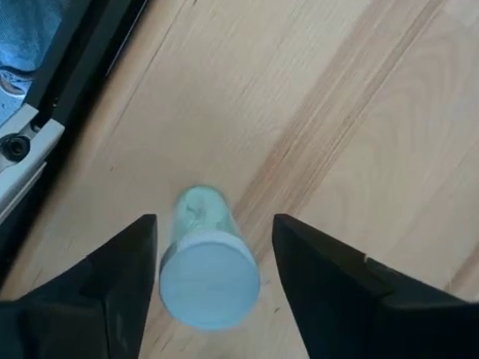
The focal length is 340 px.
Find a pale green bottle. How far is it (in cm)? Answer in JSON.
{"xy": [202, 245], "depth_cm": 8.3}
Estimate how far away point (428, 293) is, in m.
0.060
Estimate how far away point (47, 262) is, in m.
0.158
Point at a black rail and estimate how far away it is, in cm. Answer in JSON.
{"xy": [75, 61], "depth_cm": 13.5}
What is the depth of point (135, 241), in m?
0.083
